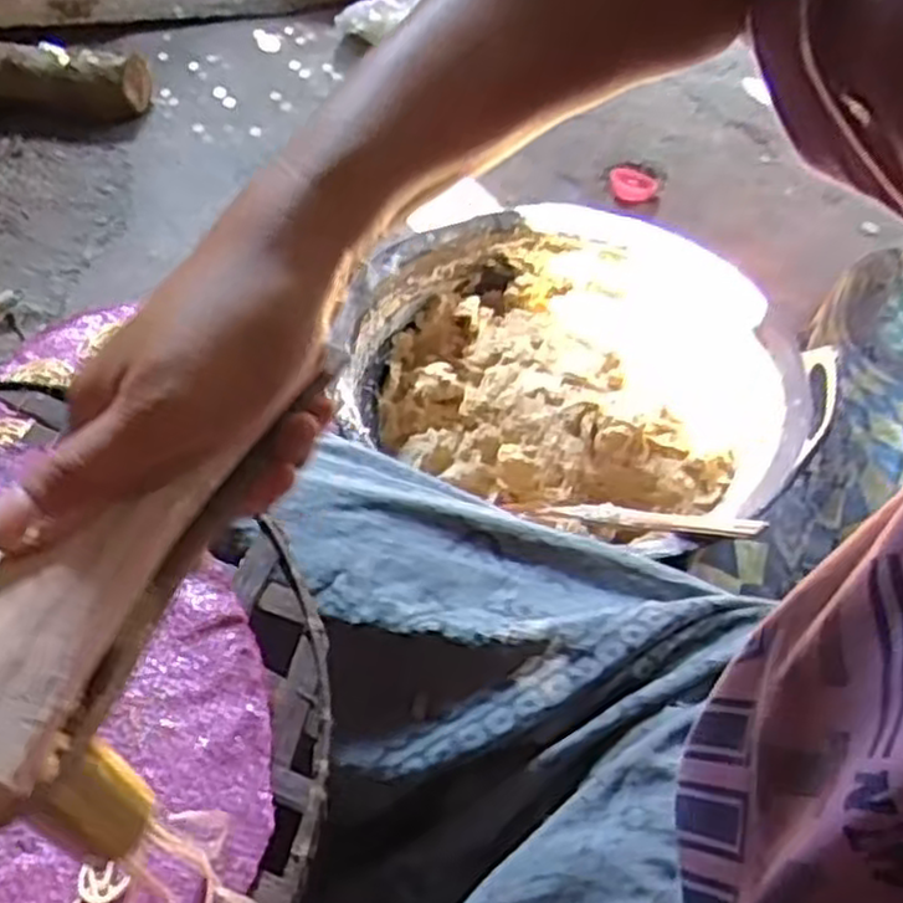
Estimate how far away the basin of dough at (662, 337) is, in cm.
86.4
